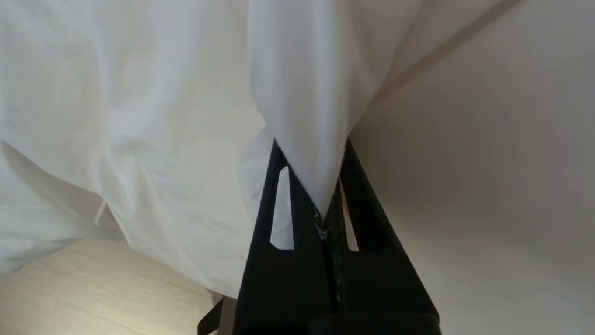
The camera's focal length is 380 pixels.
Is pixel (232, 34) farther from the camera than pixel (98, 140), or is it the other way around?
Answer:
Pixel (98, 140)
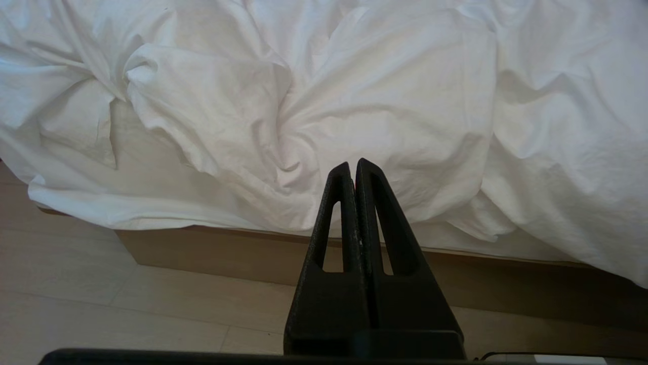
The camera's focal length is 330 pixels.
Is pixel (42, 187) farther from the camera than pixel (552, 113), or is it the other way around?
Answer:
Pixel (42, 187)
